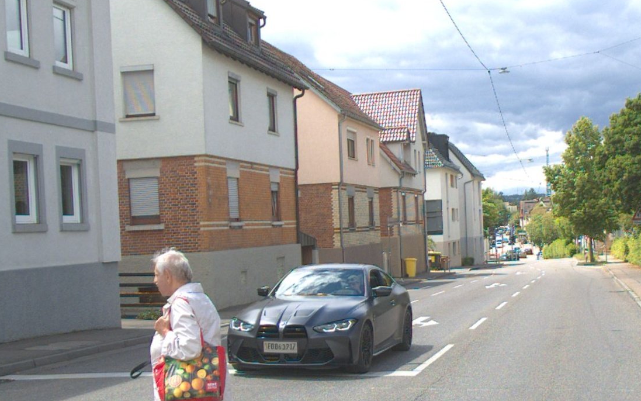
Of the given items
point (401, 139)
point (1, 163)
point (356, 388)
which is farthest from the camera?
point (401, 139)

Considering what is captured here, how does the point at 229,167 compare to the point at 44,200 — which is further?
the point at 229,167

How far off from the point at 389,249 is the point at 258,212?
24.3 metres

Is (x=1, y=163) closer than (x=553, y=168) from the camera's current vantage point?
Yes

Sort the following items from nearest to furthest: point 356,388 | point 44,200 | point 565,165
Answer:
point 356,388 → point 44,200 → point 565,165

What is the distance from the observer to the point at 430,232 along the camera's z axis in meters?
63.2

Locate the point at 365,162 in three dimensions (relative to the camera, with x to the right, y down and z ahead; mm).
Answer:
(2246, -1822, 46942)

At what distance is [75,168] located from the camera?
20855mm

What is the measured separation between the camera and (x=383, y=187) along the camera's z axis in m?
55.1

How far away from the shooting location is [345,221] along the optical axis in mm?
42847

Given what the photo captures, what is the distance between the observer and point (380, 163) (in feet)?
164

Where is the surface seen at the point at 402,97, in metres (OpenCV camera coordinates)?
(5.37, -6.38, 61.39)

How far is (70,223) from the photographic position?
20500 mm

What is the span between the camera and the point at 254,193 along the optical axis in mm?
31319

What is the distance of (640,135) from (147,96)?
997 inches

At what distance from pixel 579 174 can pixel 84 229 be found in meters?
57.9

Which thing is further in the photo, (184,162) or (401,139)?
(401,139)

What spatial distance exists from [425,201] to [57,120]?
148 ft

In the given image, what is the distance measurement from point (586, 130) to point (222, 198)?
5210cm

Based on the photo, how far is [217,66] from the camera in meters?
28.6

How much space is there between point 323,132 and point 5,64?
81.2ft

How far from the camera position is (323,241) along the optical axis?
42294 mm

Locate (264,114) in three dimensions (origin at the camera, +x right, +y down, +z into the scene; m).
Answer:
(-1.88, -2.77, 32.60)
